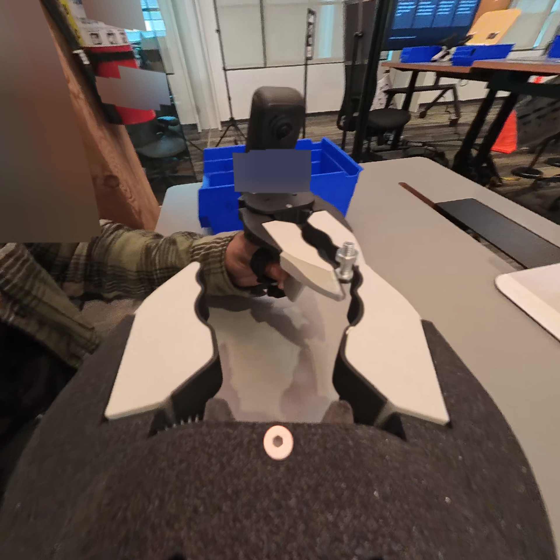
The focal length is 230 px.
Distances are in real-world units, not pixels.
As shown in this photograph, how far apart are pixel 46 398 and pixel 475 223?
68.6 cm

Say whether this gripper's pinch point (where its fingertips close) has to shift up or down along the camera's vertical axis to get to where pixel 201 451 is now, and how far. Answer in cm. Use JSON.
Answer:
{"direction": "down", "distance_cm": 4.4}

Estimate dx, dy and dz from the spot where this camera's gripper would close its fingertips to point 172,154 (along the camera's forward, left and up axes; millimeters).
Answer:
(1863, 916, 1066)

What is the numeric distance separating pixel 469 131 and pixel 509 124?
136.8cm

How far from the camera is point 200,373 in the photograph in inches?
2.63

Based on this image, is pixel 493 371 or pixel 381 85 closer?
pixel 493 371

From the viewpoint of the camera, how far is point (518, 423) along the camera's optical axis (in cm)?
22.0

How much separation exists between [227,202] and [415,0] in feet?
14.517

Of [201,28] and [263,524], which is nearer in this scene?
[263,524]

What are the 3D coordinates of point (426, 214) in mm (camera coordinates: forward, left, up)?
(486, -303, 136)

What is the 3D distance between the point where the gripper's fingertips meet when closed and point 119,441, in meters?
0.108

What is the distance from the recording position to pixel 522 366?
25.8 centimetres

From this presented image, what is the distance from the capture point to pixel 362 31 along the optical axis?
146.4 cm

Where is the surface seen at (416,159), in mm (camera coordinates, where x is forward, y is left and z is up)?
(706, -412, 361)

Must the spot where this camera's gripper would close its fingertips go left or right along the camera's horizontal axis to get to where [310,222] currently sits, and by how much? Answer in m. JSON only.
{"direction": "right", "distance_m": 0.027}

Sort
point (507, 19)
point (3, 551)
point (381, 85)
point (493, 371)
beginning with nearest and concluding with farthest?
point (3, 551)
point (493, 371)
point (507, 19)
point (381, 85)

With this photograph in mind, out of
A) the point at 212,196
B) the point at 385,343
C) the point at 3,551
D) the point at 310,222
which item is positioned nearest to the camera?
the point at 3,551

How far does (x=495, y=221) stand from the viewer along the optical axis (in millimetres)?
458

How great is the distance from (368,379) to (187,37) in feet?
16.363

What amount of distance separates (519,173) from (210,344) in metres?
3.414

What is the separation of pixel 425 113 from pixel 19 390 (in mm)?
5522

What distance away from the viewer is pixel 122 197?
0.640 meters

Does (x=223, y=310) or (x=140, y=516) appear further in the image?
(x=223, y=310)

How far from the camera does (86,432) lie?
0.175ft

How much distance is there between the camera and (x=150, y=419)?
56mm

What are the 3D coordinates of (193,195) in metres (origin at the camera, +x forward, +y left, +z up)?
(0.590, 0.218, 0.212)

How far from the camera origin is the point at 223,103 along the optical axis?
409.4cm
